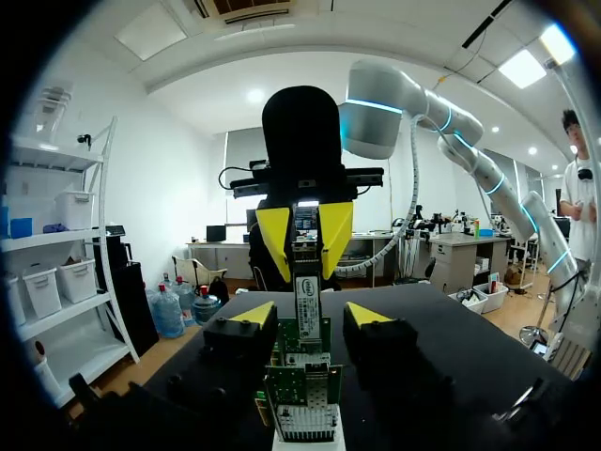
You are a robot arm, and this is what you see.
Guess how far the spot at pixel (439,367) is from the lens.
Around 21.6 cm
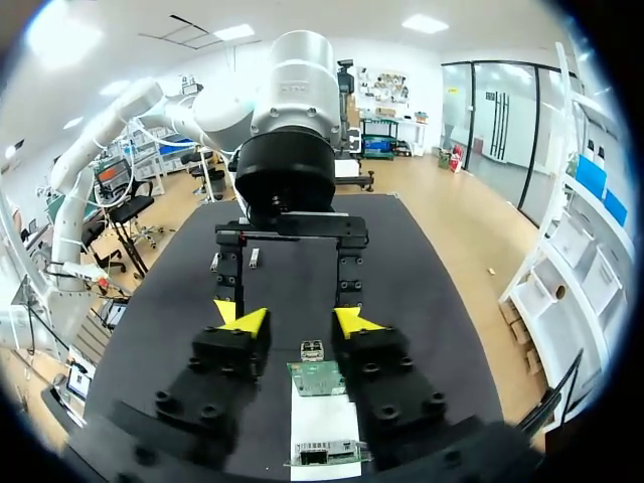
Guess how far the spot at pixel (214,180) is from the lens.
Around 223.3 cm
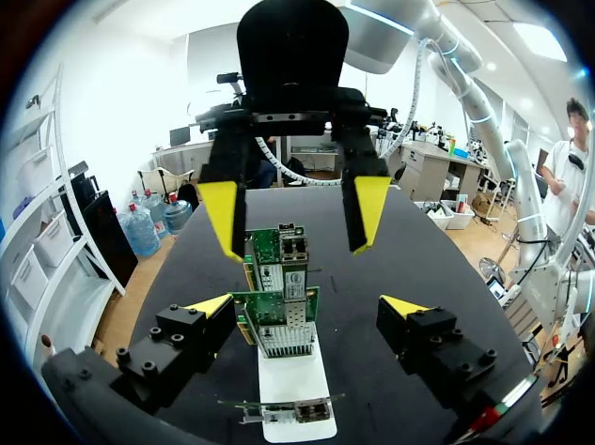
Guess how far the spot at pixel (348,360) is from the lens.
Around 20.3 cm
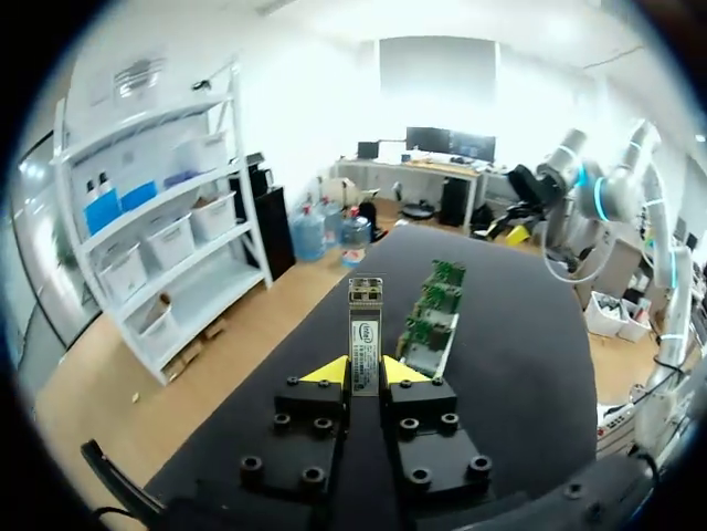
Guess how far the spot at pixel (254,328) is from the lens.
Around 141.4 cm
